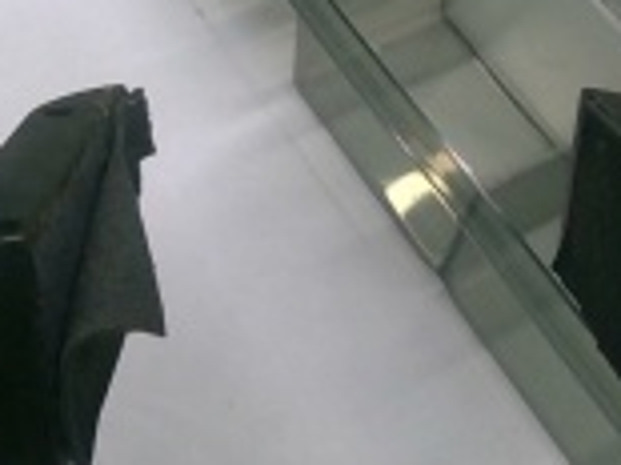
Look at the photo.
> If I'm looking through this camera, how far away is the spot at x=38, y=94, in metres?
Roughly 0.205 metres.
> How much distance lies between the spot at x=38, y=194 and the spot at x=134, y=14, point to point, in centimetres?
Just about 14.5 centimetres.
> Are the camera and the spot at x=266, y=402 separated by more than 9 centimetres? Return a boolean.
True
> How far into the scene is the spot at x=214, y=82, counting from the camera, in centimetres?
Depth: 21.1 centimetres.
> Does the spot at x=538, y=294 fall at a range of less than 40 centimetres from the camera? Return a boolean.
True
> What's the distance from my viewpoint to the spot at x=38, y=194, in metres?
0.084 metres from the camera.
